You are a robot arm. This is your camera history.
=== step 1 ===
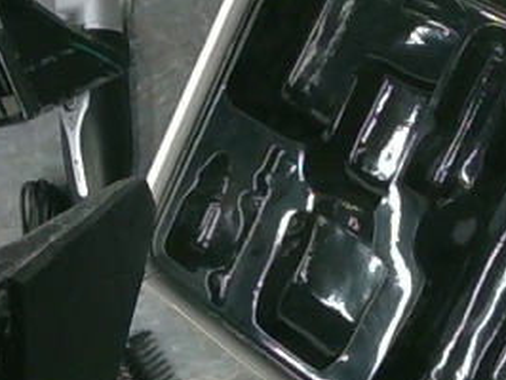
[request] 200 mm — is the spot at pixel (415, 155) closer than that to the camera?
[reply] no
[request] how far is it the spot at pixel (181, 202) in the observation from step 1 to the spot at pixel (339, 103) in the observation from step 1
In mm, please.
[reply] 99 mm
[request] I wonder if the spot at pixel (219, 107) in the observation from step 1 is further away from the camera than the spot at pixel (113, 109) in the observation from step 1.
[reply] no
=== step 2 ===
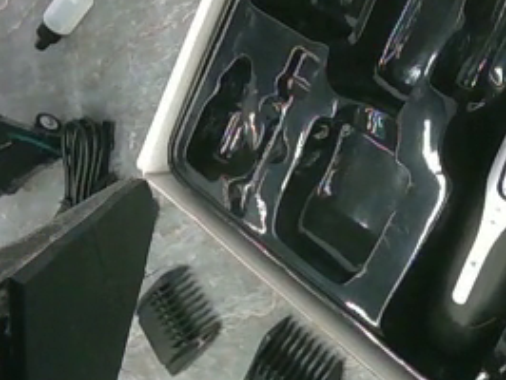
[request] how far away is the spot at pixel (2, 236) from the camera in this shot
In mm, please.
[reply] 576 mm
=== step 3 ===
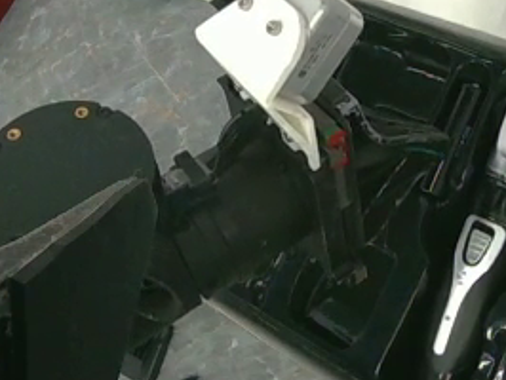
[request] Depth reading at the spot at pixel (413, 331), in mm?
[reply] 405 mm
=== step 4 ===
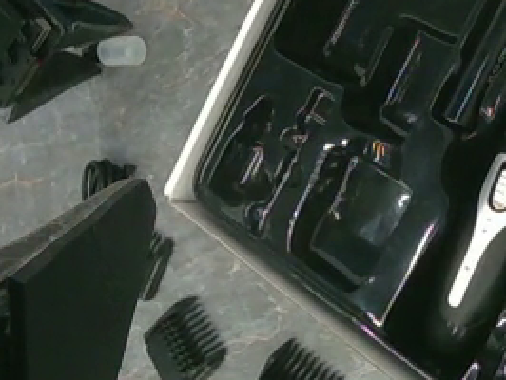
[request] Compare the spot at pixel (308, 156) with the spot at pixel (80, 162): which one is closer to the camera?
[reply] the spot at pixel (308, 156)
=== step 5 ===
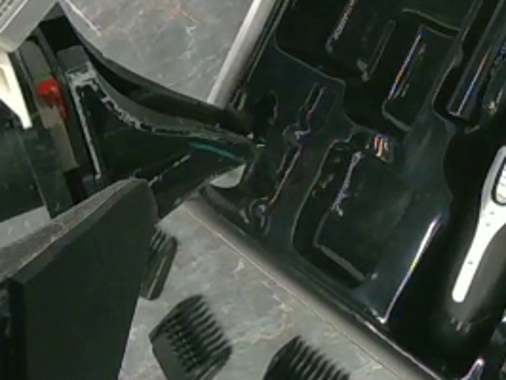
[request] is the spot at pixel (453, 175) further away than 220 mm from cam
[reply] yes
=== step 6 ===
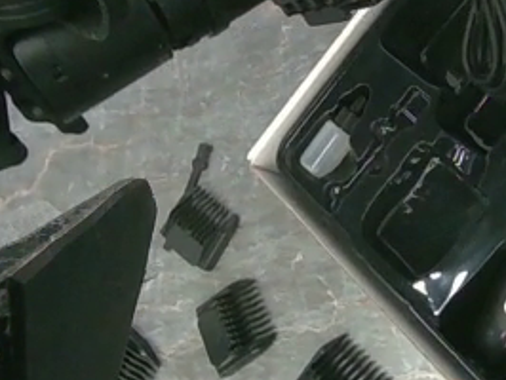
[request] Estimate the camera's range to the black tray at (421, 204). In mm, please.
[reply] 399 mm
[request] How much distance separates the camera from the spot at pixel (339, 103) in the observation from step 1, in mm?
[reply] 351 mm
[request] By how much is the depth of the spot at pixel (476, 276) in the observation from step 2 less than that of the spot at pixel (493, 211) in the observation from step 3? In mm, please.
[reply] 90 mm
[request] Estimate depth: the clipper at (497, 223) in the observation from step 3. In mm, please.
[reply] 381 mm
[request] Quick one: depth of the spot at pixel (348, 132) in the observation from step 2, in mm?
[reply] 322 mm
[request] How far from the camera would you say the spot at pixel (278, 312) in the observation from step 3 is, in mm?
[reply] 446 mm
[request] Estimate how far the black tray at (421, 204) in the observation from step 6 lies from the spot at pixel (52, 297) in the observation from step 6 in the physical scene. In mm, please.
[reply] 311 mm
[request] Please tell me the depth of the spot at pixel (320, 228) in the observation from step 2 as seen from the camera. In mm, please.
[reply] 334 mm
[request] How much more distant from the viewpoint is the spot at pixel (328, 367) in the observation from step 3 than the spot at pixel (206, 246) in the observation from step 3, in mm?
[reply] 124 mm
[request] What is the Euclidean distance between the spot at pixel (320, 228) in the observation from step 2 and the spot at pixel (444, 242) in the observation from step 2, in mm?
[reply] 58 mm
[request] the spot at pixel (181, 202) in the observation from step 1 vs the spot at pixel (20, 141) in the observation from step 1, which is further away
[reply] the spot at pixel (20, 141) in the observation from step 1
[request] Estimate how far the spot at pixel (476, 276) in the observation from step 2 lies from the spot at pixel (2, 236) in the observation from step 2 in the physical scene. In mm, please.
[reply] 388 mm
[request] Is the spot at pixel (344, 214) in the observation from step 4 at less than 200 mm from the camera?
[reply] no
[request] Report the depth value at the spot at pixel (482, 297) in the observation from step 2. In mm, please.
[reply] 294 mm
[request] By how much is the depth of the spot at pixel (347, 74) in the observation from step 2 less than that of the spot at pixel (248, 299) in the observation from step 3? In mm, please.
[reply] 135 mm
